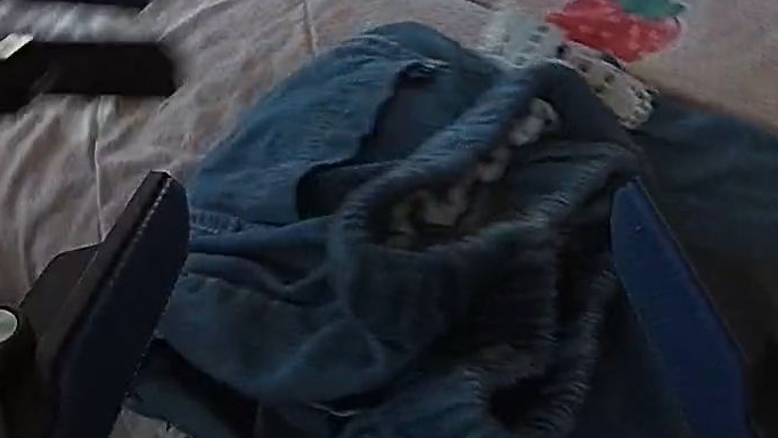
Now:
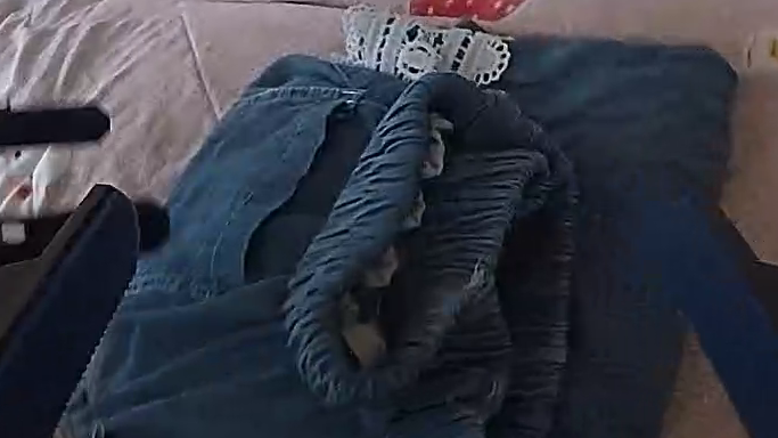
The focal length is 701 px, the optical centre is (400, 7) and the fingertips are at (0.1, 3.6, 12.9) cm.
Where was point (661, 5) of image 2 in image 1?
out of view
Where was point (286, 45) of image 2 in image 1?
[404, 19]
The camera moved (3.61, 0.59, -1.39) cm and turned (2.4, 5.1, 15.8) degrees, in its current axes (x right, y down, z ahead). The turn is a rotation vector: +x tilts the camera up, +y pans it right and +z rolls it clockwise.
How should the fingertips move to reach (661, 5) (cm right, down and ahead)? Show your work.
Match in image 1: out of view, so can't triangulate
Depth by eye ≈ 29.6 cm
Right of the camera ≈ 11.6 cm
Down from the camera ≈ -0.1 cm
From the fingertips = (right, down, depth) - fingertips = (11.6, -0.1, 29.6) - (0.1, 3.6, 12.9) = (11.5, -3.7, 16.7) cm
Between the fingers? no
